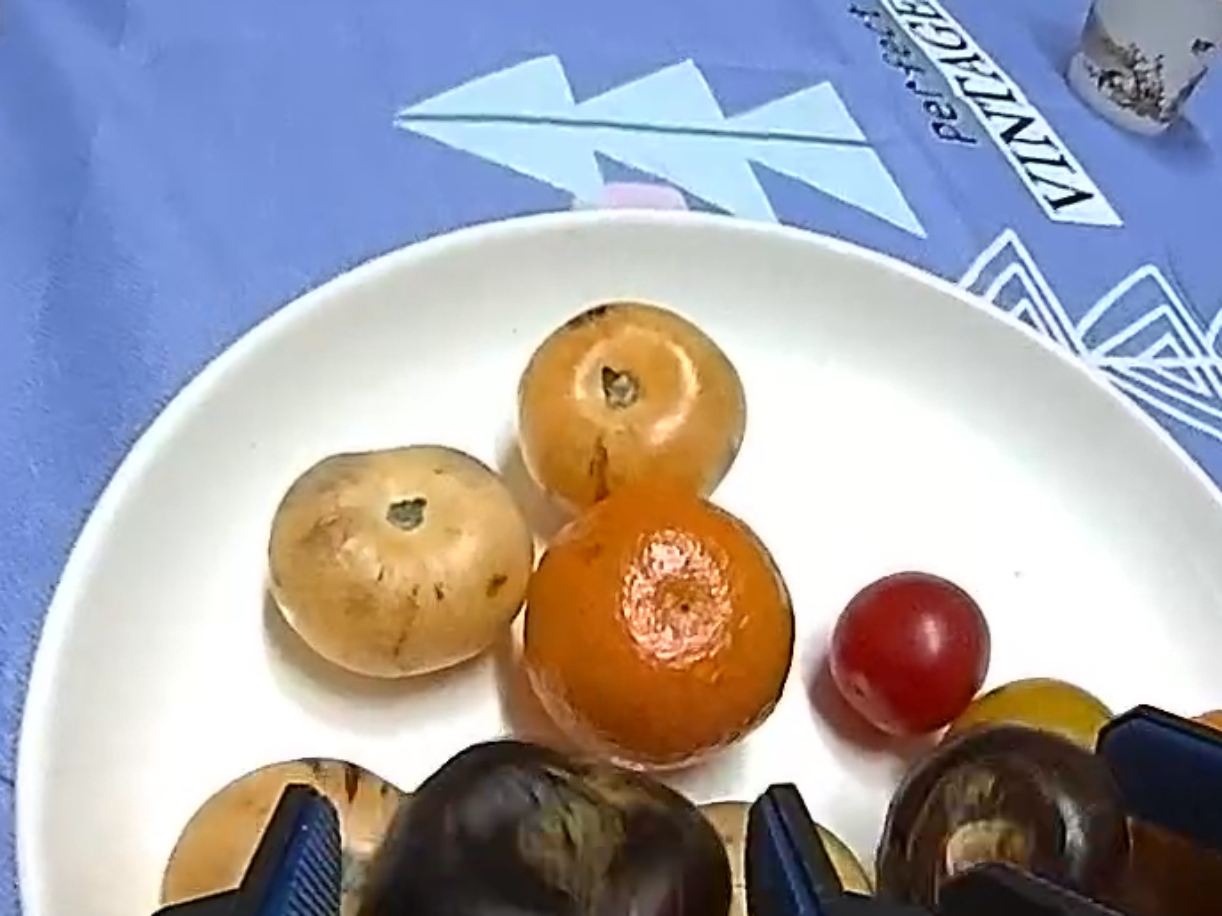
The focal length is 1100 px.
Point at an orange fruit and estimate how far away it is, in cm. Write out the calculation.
Position in the image: (653, 619)
Edge pixels: (593, 505), (715, 749)
Apparent span = √((715 - 593)² + (749 - 505)²) = 273 px
True span ≈ 4.4 cm
Depth = focal length × true span / apparent span = 1100 × 4.4 / 273 = 17.7 cm
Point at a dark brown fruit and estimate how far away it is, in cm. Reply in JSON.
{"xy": [536, 893], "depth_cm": 12.1}
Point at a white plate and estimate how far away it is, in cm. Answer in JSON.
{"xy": [920, 427], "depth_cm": 24.9}
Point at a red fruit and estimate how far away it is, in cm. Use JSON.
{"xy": [911, 644], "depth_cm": 18.8}
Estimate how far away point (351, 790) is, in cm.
15.3
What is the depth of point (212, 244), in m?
0.27
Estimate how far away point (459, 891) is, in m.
0.12
